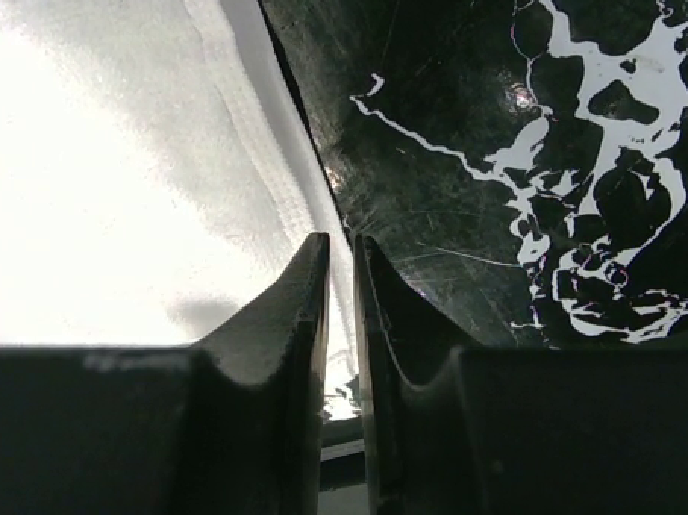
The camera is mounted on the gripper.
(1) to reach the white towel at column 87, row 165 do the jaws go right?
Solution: no
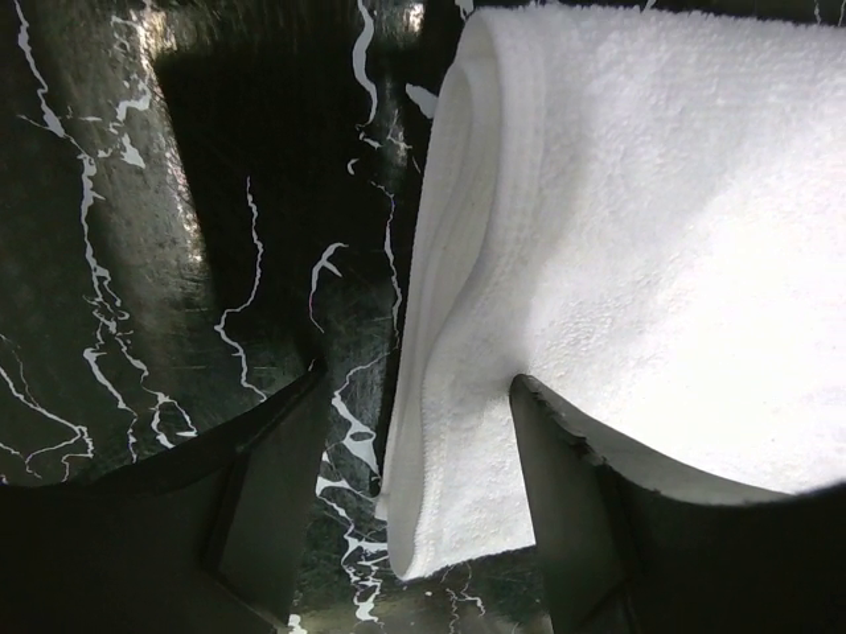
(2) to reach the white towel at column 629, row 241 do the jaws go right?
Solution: yes
